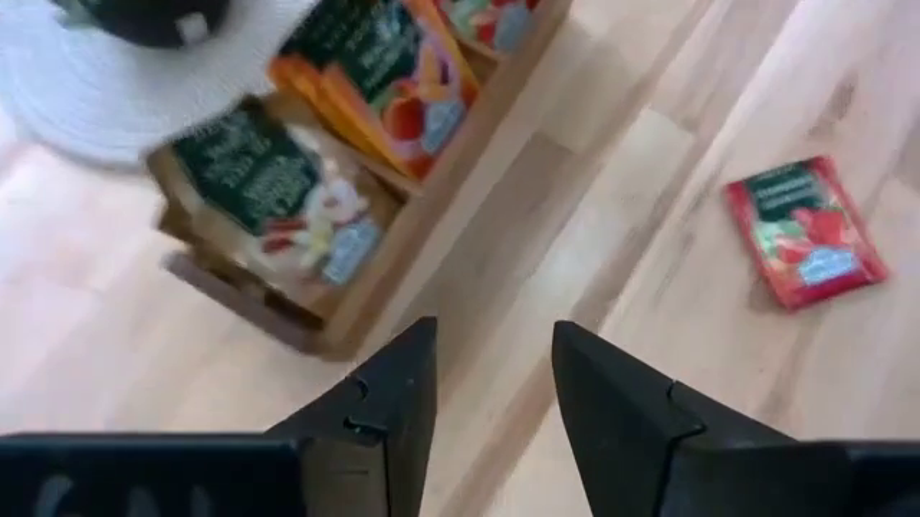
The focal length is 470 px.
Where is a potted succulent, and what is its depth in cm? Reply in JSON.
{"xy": [164, 23], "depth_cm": 22.4}
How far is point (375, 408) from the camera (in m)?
0.063
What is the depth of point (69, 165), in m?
0.249
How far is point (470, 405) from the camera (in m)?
0.230
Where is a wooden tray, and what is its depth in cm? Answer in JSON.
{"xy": [331, 338], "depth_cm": 19.0}
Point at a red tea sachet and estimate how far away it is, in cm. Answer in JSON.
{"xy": [802, 229], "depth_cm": 25.2}
